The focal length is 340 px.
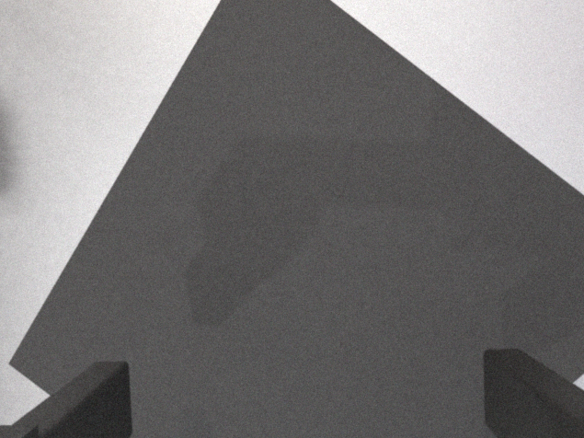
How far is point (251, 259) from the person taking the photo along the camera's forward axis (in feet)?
0.413

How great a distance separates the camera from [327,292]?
0.407 ft

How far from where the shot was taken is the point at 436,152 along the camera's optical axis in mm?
110

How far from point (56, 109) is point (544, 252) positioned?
20.1 cm

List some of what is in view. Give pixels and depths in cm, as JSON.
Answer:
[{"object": "box", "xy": [315, 247], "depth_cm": 12.1}]

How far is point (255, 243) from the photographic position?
0.124 meters

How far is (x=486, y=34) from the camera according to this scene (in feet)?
0.401

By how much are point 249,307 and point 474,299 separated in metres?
0.081

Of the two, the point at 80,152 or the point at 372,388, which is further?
the point at 80,152

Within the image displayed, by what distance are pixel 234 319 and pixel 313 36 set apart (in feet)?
0.343

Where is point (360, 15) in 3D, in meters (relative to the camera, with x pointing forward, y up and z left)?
(0.127, 0.076, -0.026)

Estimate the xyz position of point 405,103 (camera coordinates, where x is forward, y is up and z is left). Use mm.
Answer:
(108, 37, -36)

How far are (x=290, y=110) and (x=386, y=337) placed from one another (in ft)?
0.288

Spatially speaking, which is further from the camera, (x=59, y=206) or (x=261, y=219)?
(x=59, y=206)

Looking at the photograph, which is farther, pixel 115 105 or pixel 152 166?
pixel 115 105

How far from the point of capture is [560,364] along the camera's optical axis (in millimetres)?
117

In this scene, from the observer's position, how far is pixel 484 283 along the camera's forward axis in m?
0.116

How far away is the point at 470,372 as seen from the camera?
12.2 cm
